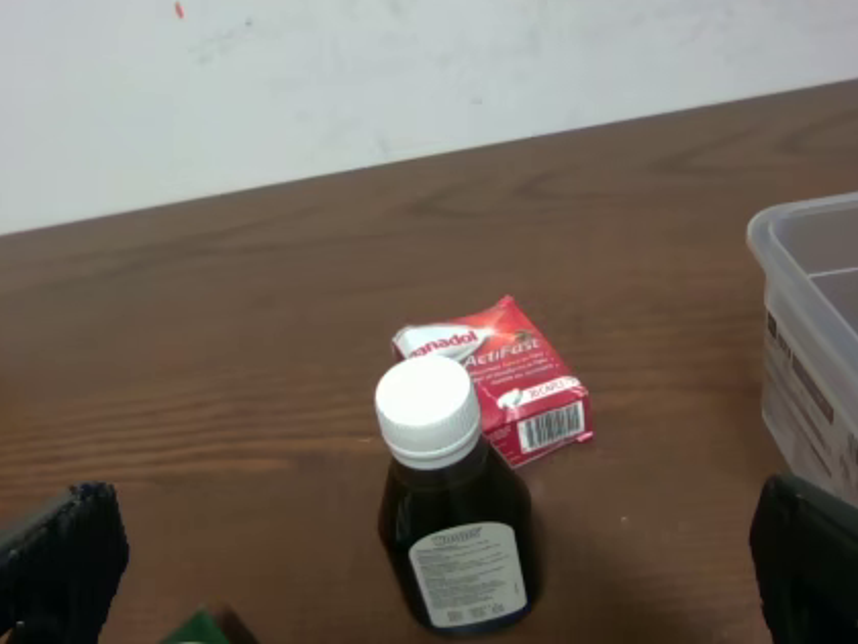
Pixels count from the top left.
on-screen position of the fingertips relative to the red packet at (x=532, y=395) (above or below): below
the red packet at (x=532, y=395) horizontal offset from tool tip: 4.9 centimetres to the right
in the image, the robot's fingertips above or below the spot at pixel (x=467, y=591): above
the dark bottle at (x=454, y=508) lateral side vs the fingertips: right
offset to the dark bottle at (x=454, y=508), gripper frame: 1.1 centimetres to the right, 8.3 centimetres down and 8.3 centimetres forward
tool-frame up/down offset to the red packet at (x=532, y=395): 10.4 centimetres down
